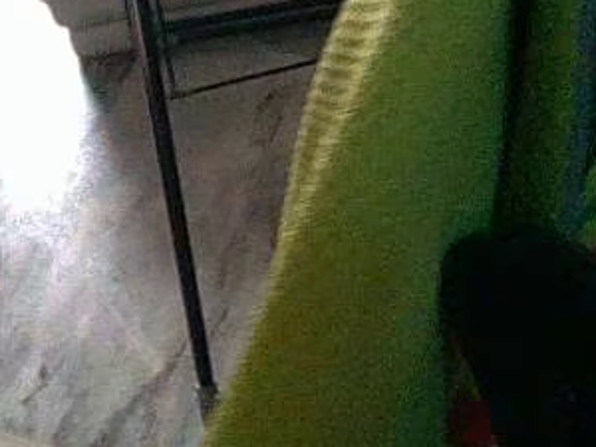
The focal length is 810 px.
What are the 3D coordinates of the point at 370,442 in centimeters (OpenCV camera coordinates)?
(0.6, 2.0, 7.5)

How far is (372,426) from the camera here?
7.6 cm

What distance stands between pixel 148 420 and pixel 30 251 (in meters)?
0.286

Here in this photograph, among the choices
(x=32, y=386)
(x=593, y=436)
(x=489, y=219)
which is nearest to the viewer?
(x=593, y=436)

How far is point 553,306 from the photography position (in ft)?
0.257

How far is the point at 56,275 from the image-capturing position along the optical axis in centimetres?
94.5

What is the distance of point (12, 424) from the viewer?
81.6cm

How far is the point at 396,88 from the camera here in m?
0.085

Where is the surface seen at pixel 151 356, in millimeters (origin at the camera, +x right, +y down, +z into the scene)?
(-160, 146, 871)

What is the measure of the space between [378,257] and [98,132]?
1.089 metres

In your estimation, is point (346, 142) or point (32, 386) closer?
point (346, 142)

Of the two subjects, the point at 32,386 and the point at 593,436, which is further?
the point at 32,386

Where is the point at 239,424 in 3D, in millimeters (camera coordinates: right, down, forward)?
(-5, 18, 71)

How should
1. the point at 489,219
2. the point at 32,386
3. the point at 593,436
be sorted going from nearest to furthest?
the point at 593,436 → the point at 489,219 → the point at 32,386

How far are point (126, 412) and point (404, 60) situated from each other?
0.795 meters

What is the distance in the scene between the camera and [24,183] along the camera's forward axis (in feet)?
3.459

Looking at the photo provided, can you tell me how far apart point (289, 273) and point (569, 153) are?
1.75 inches

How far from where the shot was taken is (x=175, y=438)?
0.811m

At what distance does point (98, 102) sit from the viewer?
1.170m

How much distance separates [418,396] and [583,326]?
1.7 centimetres

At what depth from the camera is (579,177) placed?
0.111 meters

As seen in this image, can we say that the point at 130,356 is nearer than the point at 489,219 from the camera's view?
No

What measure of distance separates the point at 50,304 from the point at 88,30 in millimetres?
473
